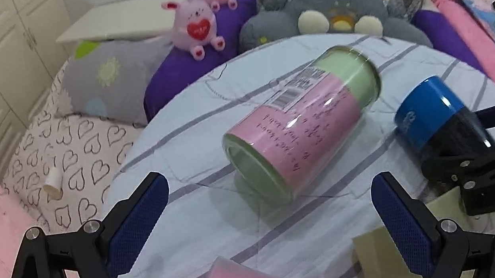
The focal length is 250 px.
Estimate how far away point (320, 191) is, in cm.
18.2
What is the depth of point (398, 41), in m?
0.329
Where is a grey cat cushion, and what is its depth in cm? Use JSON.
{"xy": [333, 12], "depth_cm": 70.9}
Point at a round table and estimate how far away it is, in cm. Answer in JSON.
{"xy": [202, 128], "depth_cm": 22.9}
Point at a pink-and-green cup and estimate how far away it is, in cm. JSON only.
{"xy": [301, 120], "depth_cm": 15.5}
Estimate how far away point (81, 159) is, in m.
0.673
